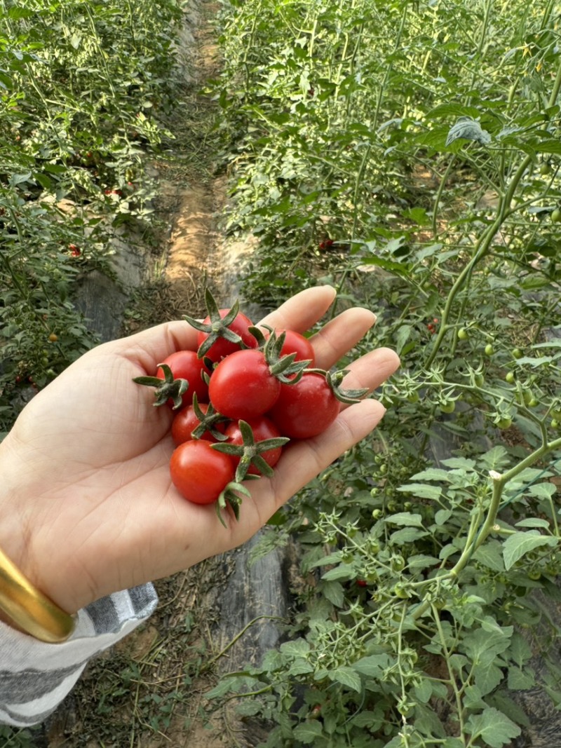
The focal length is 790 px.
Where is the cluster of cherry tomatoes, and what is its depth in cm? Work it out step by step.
Location: (239, 403)
Edges: (177, 488), (293, 331)
Apparent size = sqrt((293 - 177)**2 + (488 - 331)**2) = 195 px
True size ~ 7.3 cm
Depth = focal length * true size / apparent size = 790 * 7.3 / 195 = 29.6 cm
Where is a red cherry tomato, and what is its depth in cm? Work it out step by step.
Location: (305, 406)
Edges: (279, 428), (329, 387)
Apparent size = sqrt((329 - 279)**2 + (428 - 387)**2) = 65 px
True size ~ 2.5 cm
Depth = focal length * true size / apparent size = 790 * 2.5 / 65 = 30.4 cm
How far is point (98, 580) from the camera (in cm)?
28.0
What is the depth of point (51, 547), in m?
0.28
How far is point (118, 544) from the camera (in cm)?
27.8
